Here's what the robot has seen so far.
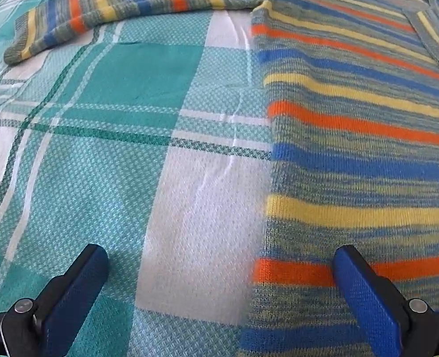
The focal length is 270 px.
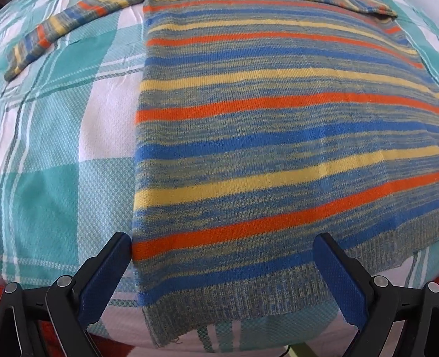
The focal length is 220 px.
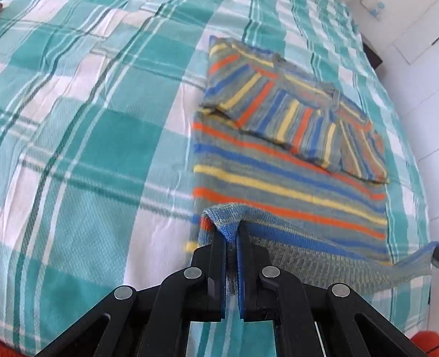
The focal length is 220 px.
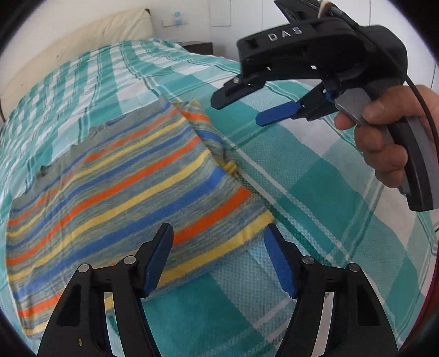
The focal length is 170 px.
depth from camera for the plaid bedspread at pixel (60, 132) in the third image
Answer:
About 18.4 cm.
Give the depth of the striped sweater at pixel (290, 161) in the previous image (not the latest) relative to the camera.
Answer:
About 28.7 cm.
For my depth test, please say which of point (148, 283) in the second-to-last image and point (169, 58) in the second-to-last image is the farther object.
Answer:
Point (169, 58) in the second-to-last image.
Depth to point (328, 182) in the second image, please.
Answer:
About 12.6 cm.
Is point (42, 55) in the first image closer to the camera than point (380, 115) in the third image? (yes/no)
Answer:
Yes.
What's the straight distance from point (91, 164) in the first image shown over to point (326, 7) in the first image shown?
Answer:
About 23.7 cm.
